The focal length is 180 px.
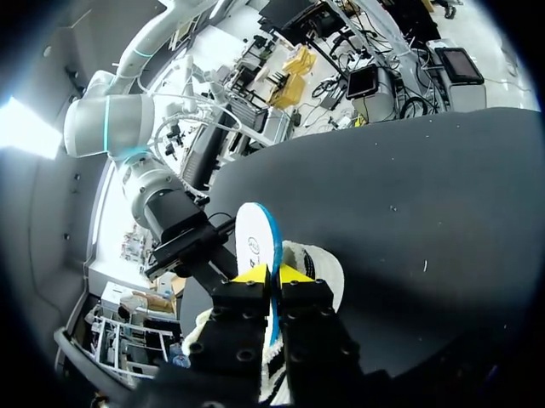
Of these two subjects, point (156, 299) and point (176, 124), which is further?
point (156, 299)

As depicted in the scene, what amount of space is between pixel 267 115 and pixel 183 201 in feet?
5.504

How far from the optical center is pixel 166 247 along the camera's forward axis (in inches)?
6.46

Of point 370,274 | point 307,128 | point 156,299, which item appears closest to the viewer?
point 370,274

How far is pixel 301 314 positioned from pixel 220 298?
37 millimetres

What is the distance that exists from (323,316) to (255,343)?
0.032m

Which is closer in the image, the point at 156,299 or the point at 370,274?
the point at 370,274

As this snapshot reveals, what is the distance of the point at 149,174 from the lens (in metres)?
0.211

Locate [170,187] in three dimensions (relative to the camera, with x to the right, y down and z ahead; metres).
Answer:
(-0.148, -0.018, 0.227)

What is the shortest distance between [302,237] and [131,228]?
4960mm

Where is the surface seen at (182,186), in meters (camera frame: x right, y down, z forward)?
(-0.134, -0.019, 0.239)

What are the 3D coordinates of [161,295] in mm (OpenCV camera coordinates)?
(-2346, 1993, 2806)

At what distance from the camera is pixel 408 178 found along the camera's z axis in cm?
12.7

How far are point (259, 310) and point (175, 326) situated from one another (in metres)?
3.877

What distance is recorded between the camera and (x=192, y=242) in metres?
0.176

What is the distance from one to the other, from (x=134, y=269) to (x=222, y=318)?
16.946ft

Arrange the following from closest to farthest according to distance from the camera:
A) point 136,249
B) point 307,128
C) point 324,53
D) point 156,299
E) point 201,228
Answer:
point 201,228 < point 324,53 < point 307,128 < point 156,299 < point 136,249

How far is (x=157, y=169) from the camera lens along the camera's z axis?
224 mm

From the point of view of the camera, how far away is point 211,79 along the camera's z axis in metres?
1.298

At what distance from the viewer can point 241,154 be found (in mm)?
2076

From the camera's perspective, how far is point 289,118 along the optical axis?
1.771 meters

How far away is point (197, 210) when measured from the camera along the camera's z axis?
0.199 m
